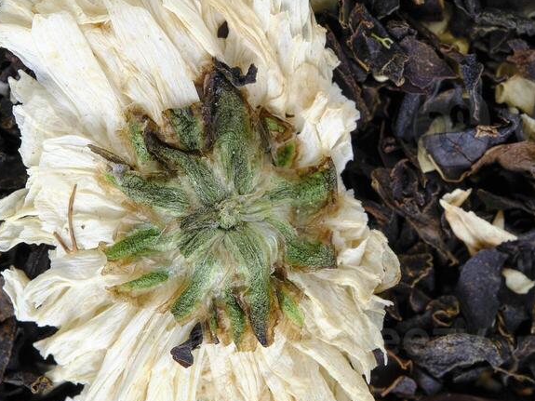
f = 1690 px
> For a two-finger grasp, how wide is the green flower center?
12 mm
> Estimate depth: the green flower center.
83 mm
